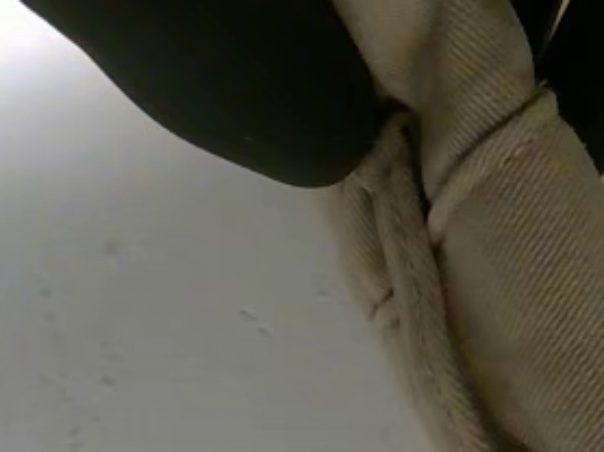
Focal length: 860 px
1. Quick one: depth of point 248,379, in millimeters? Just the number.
175
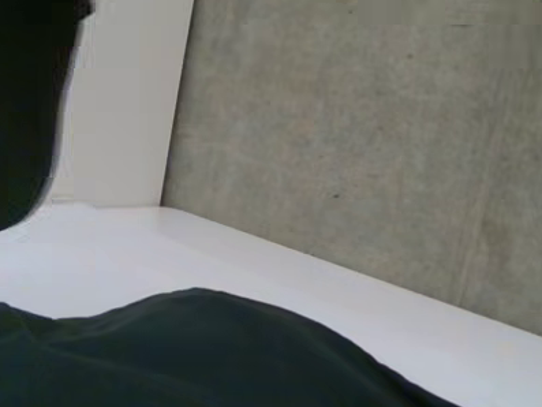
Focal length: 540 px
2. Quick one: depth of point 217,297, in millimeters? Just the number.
419
